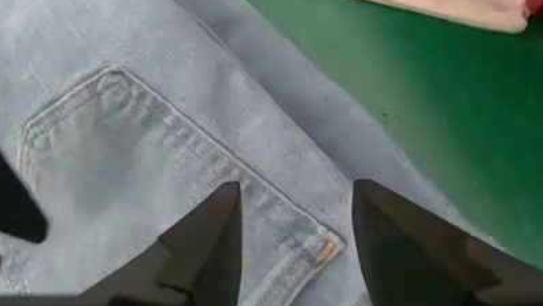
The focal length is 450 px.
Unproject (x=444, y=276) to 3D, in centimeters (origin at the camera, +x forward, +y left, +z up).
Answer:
(6.4, -2.4, -1.7)

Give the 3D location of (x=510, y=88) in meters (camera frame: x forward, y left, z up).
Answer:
(0.240, -0.127, 0.035)

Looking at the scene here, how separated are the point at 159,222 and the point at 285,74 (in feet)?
0.324

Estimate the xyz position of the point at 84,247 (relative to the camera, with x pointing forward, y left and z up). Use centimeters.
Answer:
(22.1, 9.5, -4.8)

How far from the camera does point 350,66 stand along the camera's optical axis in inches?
10.11

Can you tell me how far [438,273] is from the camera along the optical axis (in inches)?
2.62

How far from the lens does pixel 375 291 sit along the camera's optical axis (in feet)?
0.302

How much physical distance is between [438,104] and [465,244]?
0.616ft

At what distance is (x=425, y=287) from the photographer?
0.232ft

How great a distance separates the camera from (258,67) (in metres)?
0.235

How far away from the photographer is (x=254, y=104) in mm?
206

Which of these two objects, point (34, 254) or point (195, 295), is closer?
point (195, 295)

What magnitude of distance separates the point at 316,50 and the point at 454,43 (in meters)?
0.077

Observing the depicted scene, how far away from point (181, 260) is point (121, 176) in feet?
0.524

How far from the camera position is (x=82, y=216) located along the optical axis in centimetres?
22.0

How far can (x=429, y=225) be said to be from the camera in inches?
3.12

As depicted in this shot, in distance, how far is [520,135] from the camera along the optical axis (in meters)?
0.237

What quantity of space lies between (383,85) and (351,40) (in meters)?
0.033

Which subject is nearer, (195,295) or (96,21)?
(195,295)

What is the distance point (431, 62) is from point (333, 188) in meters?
0.101

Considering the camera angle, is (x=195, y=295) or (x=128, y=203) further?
(x=128, y=203)
